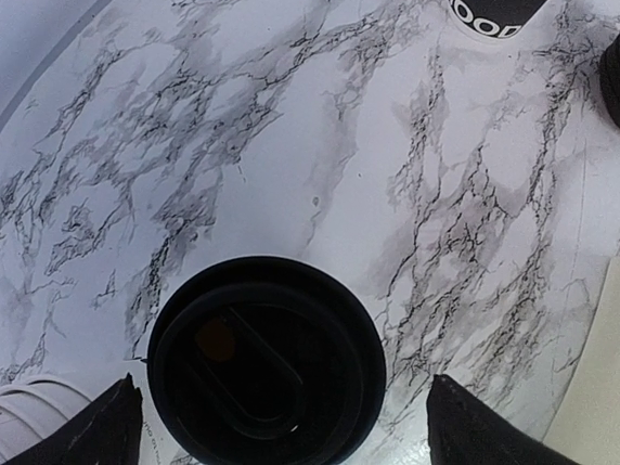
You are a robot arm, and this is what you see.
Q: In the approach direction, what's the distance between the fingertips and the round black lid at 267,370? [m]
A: 0.017
